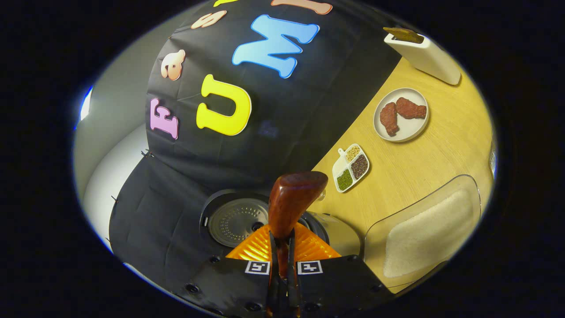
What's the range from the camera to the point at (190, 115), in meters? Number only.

0.678

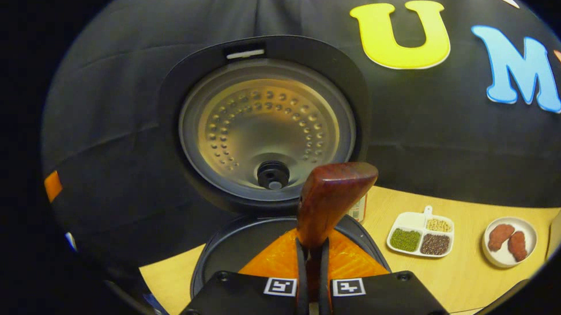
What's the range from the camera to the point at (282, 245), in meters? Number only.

0.111

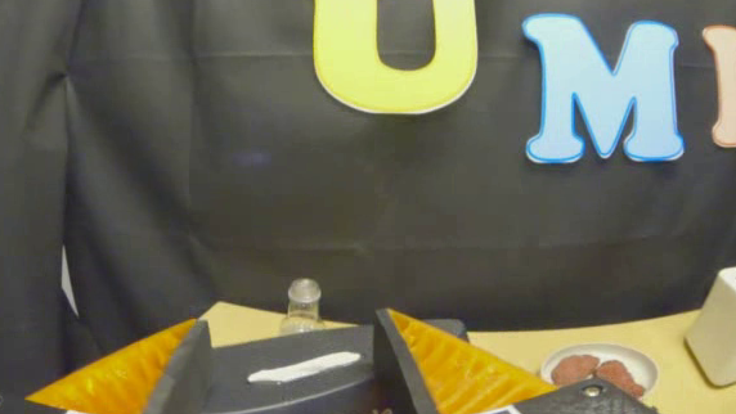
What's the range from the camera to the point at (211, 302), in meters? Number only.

0.824

